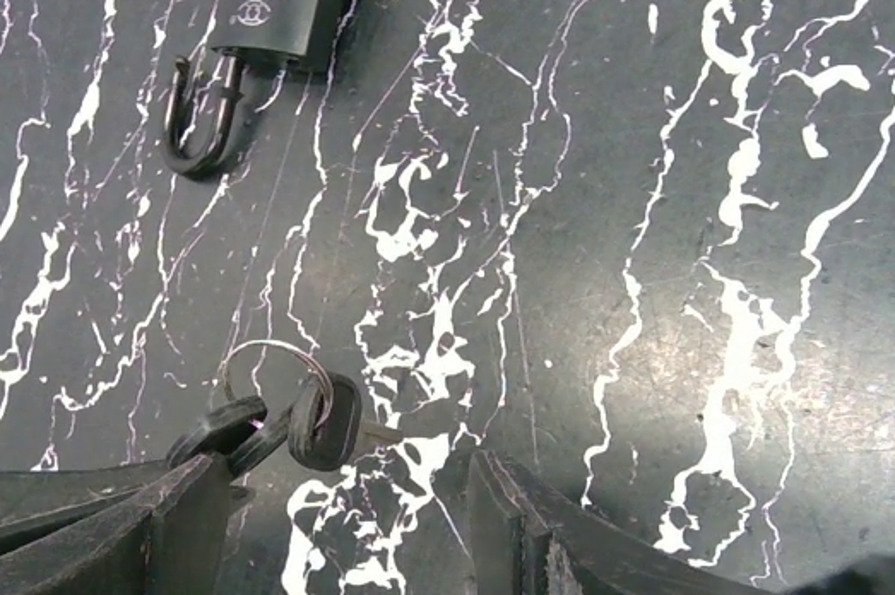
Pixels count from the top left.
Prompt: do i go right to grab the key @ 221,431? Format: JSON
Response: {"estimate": false}

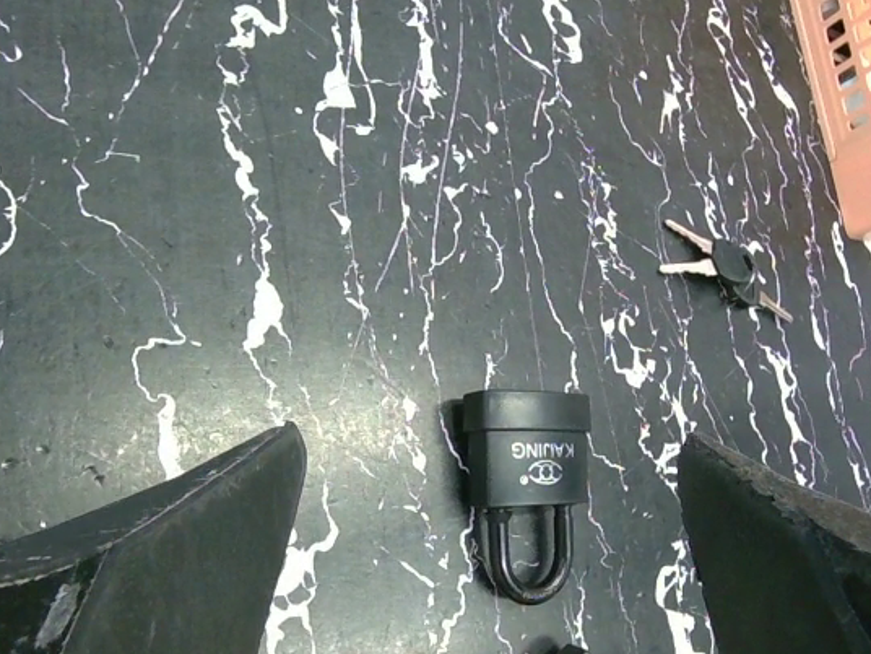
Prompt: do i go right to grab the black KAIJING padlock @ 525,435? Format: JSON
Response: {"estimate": true}

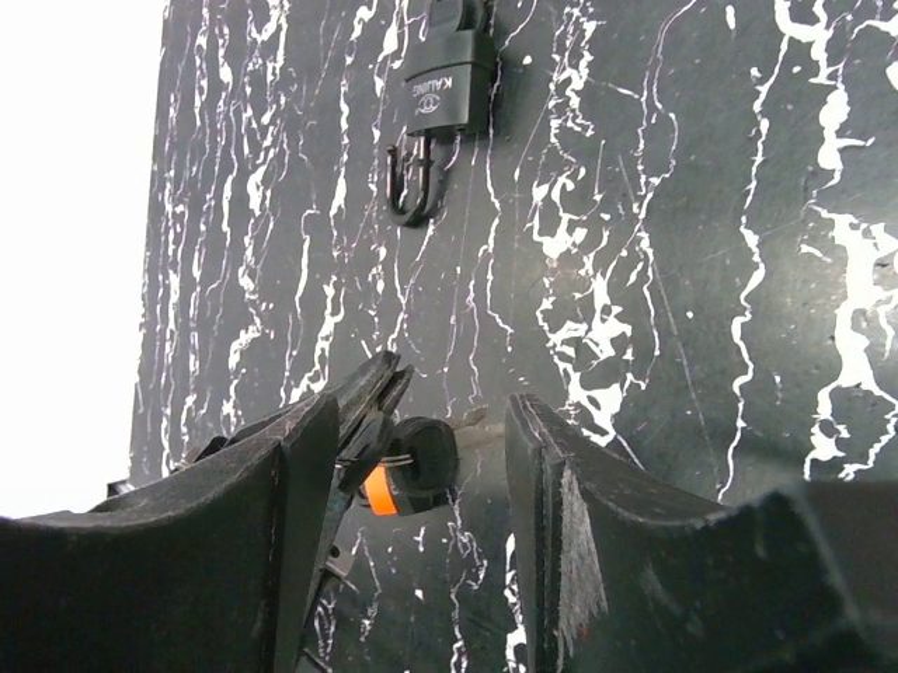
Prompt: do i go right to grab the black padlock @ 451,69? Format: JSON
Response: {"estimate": true}

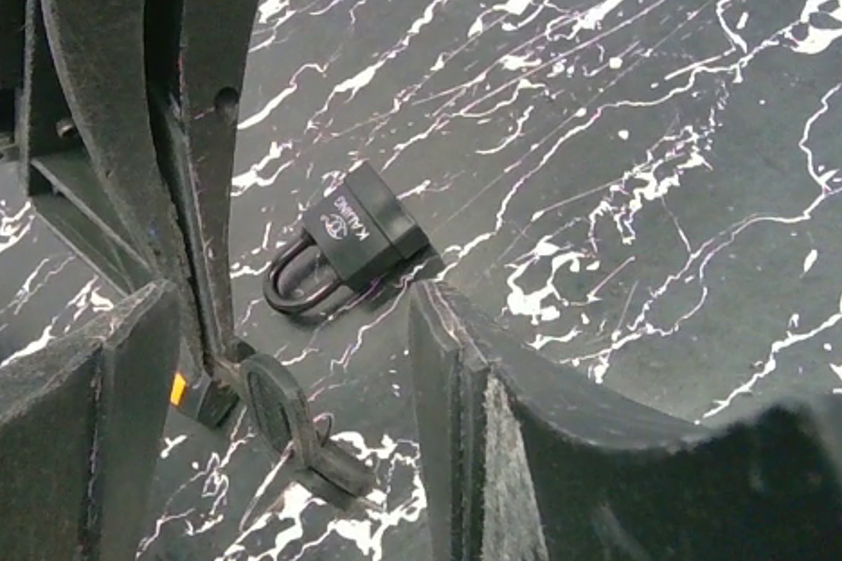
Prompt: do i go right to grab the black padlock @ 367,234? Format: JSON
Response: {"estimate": true}

